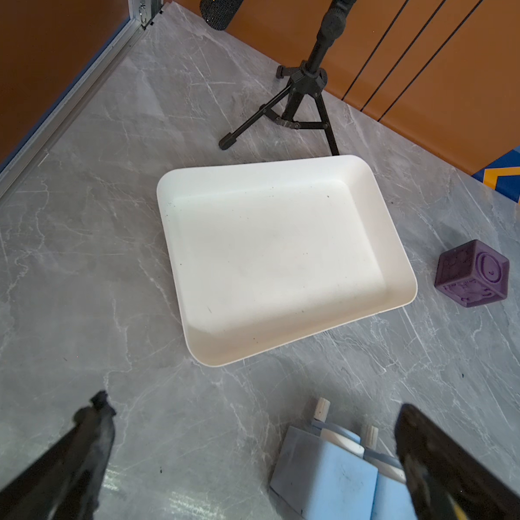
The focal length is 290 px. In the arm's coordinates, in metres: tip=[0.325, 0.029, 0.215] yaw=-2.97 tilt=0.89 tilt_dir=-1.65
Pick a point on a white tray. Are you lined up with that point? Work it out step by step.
White tray: pixel (287, 257)
Going straight down, the gripper lands at: (195, 395)
Error right in the picture ~ 0.099 m
Error up in the picture ~ 0.141 m
Picture right, in the arm's axes = (cos(yaw), sin(yaw)) = (cos(-2.97), sin(-2.97)) = (-0.985, -0.171)
Picture up, in the arm's axes = (-sin(yaw), cos(yaw)) = (0.171, -0.985)
Move = error right * picture right + error up * picture up = 0.099 * (-0.985, -0.171) + 0.141 * (0.171, -0.985) = (-0.073, -0.156) m
Goal = tip + move = (0.325, 0.029) + (-0.073, -0.156) = (0.252, -0.127) m
Length of the move = sqrt((-0.073)**2 + (-0.156)**2) = 0.172 m
Lined up (within 0.02 m)? 0.172 >= 0.02, so no
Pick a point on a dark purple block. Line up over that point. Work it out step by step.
Dark purple block: pixel (472, 269)
Going straight down, the gripper lands at: (195, 395)
Error right in the picture ~ 0.323 m
Error up in the picture ~ 0.131 m
Picture right, in the arm's axes = (cos(yaw), sin(yaw)) = (cos(-2.97), sin(-2.97)) = (-0.985, -0.171)
Picture up, in the arm's axes = (-sin(yaw), cos(yaw)) = (0.171, -0.985)
Move = error right * picture right + error up * picture up = 0.323 * (-0.985, -0.171) + 0.131 * (0.171, -0.985) = (-0.296, -0.184) m
Goal = tip + move = (0.325, 0.029) + (-0.296, -0.184) = (0.029, -0.155) m
Length of the move = sqrt((-0.296)**2 + (-0.184)**2) = 0.349 m
Lined up before moving (within 0.02 m)? 0.349 >= 0.02, so no
